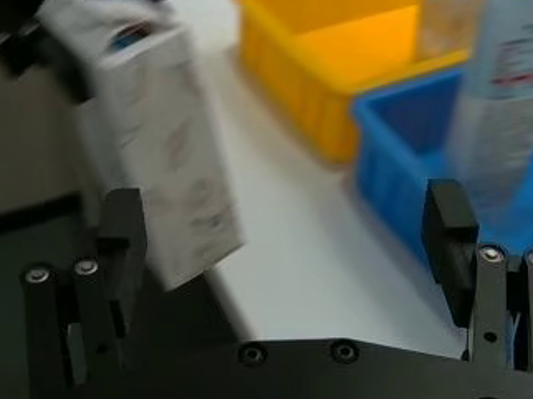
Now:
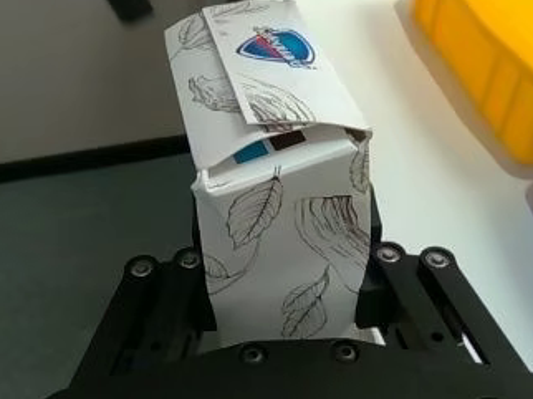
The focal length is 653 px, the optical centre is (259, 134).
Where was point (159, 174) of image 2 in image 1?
[25, 243]
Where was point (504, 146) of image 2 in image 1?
[321, 152]
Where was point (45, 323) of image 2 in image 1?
out of view
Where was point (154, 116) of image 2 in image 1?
[14, 186]
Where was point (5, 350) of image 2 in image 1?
out of view
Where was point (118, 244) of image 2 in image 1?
out of view
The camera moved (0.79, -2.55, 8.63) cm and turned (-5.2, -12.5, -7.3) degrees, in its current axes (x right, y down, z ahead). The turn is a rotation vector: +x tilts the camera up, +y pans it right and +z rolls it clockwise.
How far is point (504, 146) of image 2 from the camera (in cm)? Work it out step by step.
Same point in image 1: (321, 152)
Lens distortion: small
Corrected for the turn = (321, 152) rotated by (5.2, 12.5, 7.3) degrees = (471, 110)
Shift in y = 110 − 146 = -36 px
Pixels from centre = 110 − 134 = -24 px
Depth = (focal length × move down − pixels from centre × move ahead) / shift = (653 × (-2.55) − (-24) × 8.63) / (-36) = (-1665.15 − (-207.12)) / (-36) = -1458.03 / (-36) = 40.5 cm
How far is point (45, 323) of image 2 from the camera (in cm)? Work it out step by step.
Same point in image 1: out of view, so can't triangulate
Estimated depth ≈ 110.0 cm
